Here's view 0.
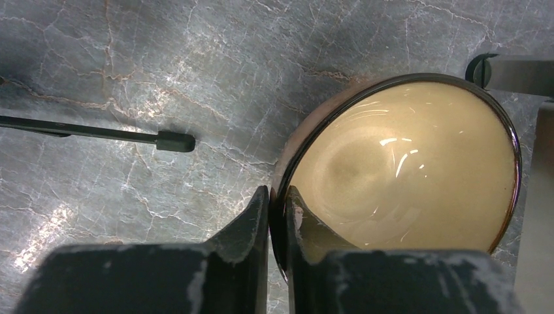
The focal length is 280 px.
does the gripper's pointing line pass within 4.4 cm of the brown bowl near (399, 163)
nope

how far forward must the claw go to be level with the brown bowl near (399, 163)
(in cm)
2.4 cm

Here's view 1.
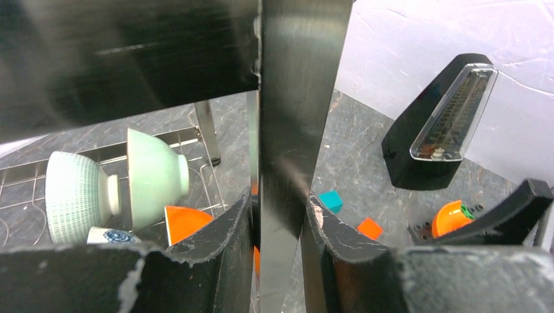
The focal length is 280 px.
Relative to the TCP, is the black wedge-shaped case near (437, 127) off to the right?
yep

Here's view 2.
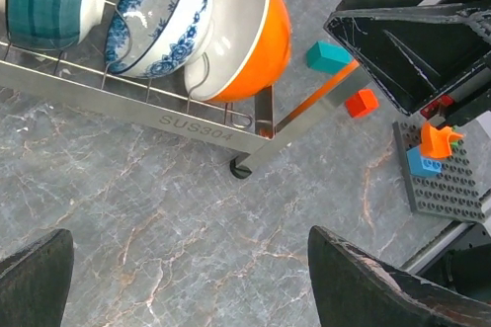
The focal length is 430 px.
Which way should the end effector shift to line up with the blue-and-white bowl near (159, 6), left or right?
left

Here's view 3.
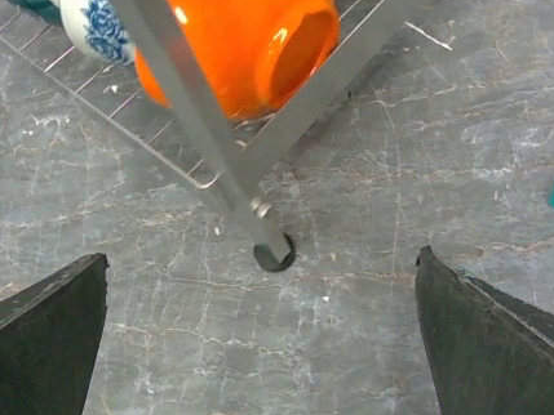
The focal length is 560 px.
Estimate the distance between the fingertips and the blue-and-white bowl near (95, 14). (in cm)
19.2 cm

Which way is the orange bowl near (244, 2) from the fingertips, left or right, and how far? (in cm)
left: 0.7 cm

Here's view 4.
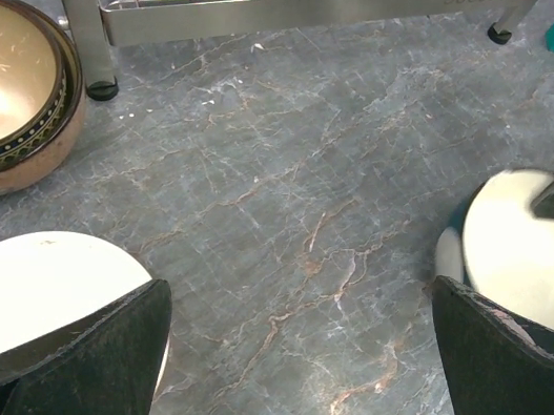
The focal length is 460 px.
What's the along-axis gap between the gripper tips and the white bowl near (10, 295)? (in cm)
4.5 cm

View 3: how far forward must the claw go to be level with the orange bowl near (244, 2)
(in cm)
13.4 cm

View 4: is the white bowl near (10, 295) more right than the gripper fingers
nope

